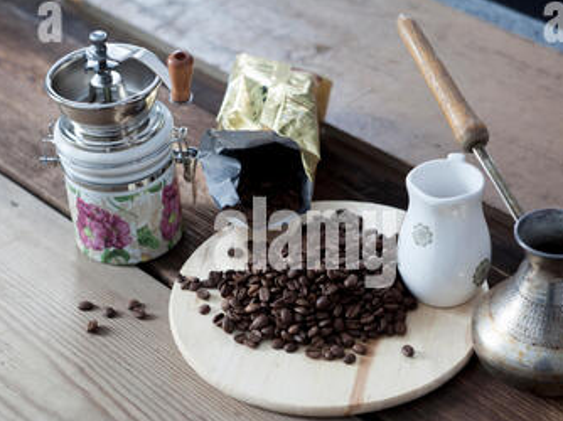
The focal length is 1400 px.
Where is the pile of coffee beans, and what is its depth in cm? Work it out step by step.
Pixel: (307, 305)
Edge pixels: (181, 287), (413, 309)
Apparent size = √((413 − 181)² + (309 − 287)²) = 233 px
Physical size ≈ 15.9 cm
Distance = focal length × physical size ÷ apparent size = 1400 × 15.9 ÷ 233 = 95.5 cm
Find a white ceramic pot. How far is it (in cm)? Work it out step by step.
Pixel: (444, 233)
Edge pixels: (442, 307), (449, 155)
Apparent size = √((449 − 442)² + (307 − 155)²) = 152 px
Physical size ≈ 10.2 cm
Distance = focal length × physical size ÷ apparent size = 1400 × 10.2 ÷ 152 = 93.9 cm
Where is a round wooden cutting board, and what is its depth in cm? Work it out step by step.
Pixel: (305, 373)
Edge pixels: (171, 325), (464, 362)
Apparent size = √((464 − 171)² + (362 − 325)²) = 295 px
Physical size ≈ 19.5 cm
Distance = focal length × physical size ÷ apparent size = 1400 × 19.5 ÷ 295 = 92.5 cm
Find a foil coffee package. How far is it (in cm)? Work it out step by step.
Pixel: (265, 137)
Edge pixels: (246, 211), (284, 64)
Apparent size = √((284 − 246)² + (211 − 64)²) = 152 px
Physical size ≈ 11.3 cm
Distance = focal length × physical size ÷ apparent size = 1400 × 11.3 ÷ 152 = 104.1 cm
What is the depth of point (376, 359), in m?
0.930
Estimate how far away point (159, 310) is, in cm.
98.0
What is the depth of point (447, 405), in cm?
91.2
